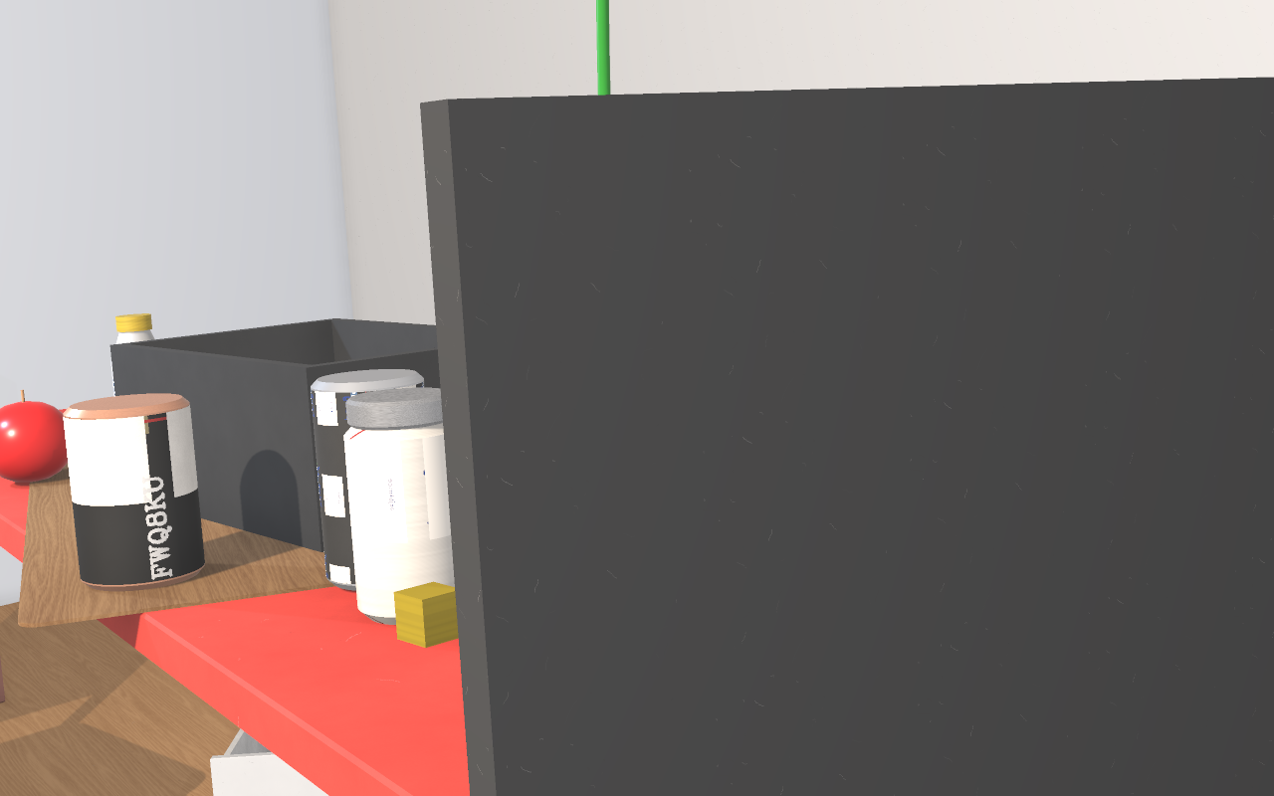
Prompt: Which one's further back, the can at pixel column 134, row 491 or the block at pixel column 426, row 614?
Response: The can is deeper.

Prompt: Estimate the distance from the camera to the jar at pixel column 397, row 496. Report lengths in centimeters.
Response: Close to 85.1 cm.

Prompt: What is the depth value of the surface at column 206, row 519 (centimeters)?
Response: I'd estimate 115.9 cm.

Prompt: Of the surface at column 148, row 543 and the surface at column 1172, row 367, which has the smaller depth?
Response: The nearer one is the surface at column 1172, row 367.

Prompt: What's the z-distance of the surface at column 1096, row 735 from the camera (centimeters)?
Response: Around 70.3 cm.

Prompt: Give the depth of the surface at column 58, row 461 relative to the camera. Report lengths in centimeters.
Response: Approximately 134.0 cm.

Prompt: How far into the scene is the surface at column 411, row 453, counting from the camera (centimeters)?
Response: It's roughly 85.0 cm from the lens.

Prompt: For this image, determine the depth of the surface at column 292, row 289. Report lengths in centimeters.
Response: It's roughly 486.9 cm from the lens.

